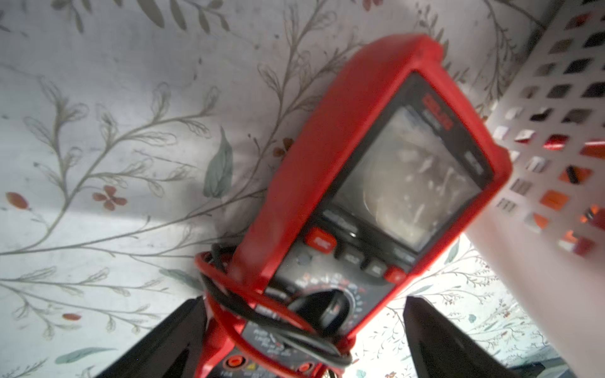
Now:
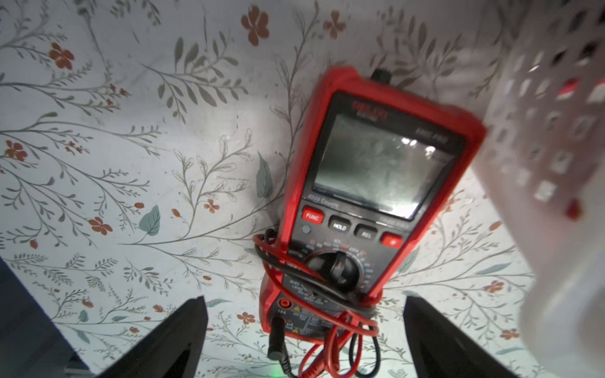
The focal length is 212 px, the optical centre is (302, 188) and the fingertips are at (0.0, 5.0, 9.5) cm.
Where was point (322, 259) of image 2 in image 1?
[308, 298]
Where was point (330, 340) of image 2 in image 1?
out of view
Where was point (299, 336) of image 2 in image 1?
out of view
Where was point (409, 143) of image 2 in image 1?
[451, 166]
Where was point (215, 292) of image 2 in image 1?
[85, 337]
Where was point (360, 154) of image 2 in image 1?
[403, 167]
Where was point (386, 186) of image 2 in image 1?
[412, 212]
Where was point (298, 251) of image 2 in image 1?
[280, 289]
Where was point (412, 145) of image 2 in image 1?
[452, 168]
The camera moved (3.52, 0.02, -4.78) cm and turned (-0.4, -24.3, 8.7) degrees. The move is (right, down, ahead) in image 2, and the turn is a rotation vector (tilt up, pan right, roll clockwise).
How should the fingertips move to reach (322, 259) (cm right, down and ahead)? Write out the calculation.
In image 1: (308, 298)
Lens distortion: small
Without the rotation = (308, 298) rotated by (0.4, 24.3, -8.7) degrees = (424, 300)
Disparity in x = 424 − 322 = 102 px
Pixels from centre = 424 − 302 = 122 px
Depth = (focal length × move right − pixels from centre × move ahead) / disparity = (212 × 3.52 − 122 × (-4.78)) / 102 = (746.24 − (-583.16)) / 102 = 1329.4 / 102 = 13.0 cm
Right of the camera ≈ 1.3 cm
Down from the camera ≈ 4.1 cm
Offset = (right, down, depth) − fingertips = (1.3, 4.1, 13.0) − (0.0, 5.0, 9.5) = (1.3, -0.9, 3.5) cm
Would the fingertips close on that exact spot? no
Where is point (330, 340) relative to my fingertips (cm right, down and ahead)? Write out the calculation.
In image 1: out of view, so can't triangulate
Estimated depth ≈ 13.6 cm
Right of the camera ≈ 1.8 cm
Down from the camera ≈ 9.1 cm
Offset = (right, down, depth) − fingertips = (1.8, 9.1, 13.6) − (0.0, 5.0, 9.5) = (1.8, 4.1, 4.1) cm
Would the fingertips close on that exact spot? no
